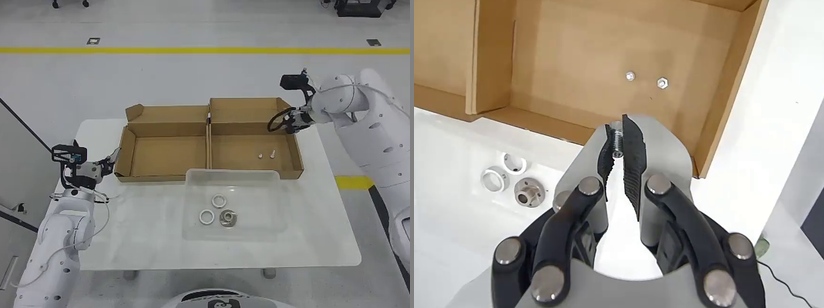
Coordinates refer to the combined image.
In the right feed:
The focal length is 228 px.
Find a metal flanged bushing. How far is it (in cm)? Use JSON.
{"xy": [527, 191], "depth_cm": 38.1}
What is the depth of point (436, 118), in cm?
32.8
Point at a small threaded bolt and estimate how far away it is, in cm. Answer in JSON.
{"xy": [615, 141], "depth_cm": 12.7}
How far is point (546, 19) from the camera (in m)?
0.320
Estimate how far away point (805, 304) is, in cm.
122.4
